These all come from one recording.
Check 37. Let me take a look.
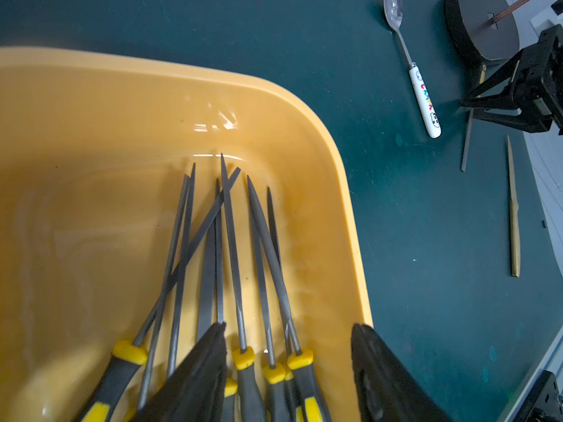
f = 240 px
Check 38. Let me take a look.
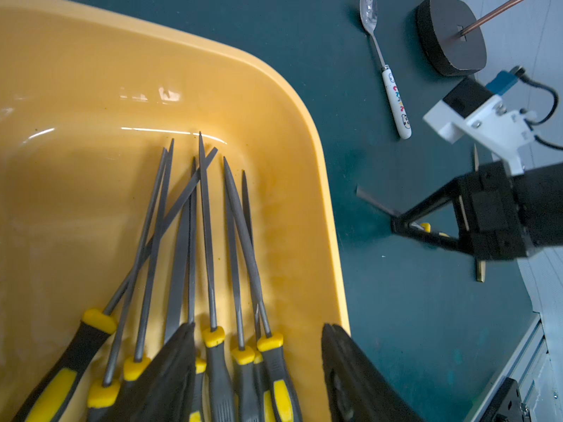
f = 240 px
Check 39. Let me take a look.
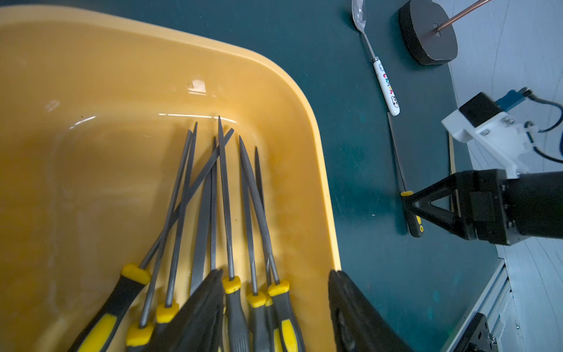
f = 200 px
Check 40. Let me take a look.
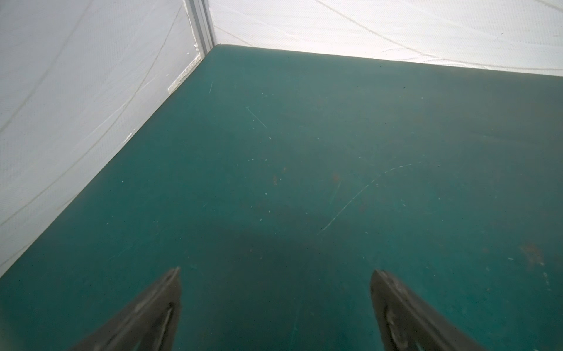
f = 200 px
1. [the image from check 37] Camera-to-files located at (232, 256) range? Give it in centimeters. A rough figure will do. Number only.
15
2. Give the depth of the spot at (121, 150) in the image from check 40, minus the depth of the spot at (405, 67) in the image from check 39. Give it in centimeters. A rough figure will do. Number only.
-11
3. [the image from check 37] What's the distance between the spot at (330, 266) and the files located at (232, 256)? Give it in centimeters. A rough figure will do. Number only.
6
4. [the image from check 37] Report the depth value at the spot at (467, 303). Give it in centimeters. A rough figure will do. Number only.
27
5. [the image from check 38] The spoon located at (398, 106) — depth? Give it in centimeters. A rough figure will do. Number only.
30
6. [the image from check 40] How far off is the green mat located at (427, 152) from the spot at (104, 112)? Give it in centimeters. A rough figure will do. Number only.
40
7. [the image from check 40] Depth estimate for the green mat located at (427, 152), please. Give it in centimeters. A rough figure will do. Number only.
22
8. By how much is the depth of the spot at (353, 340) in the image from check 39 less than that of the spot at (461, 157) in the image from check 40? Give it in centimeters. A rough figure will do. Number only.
14
